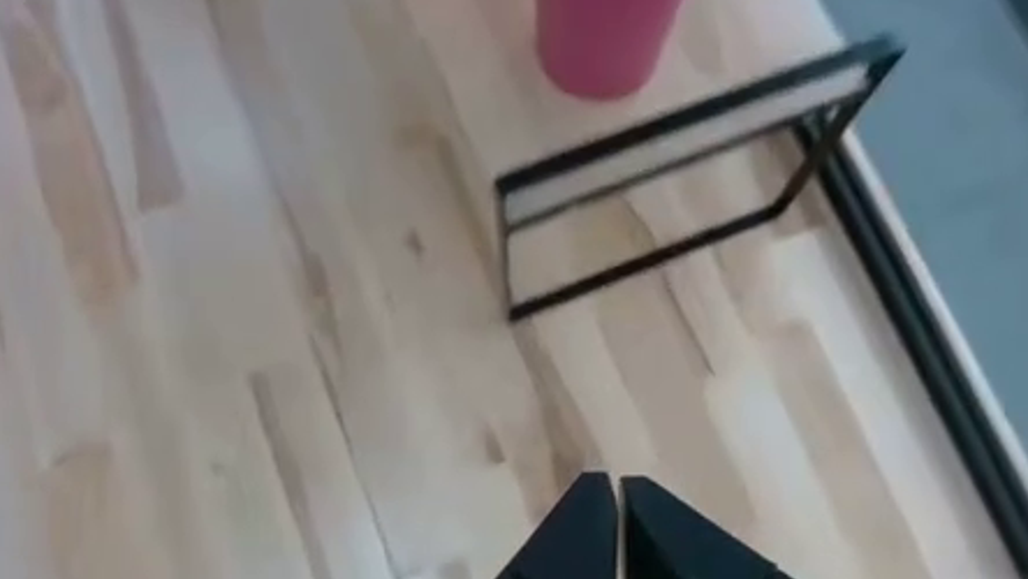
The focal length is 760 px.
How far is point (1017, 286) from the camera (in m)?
1.450
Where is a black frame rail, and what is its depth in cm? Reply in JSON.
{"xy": [779, 105], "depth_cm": 34.8}
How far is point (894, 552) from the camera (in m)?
0.471
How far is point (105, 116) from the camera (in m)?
0.509
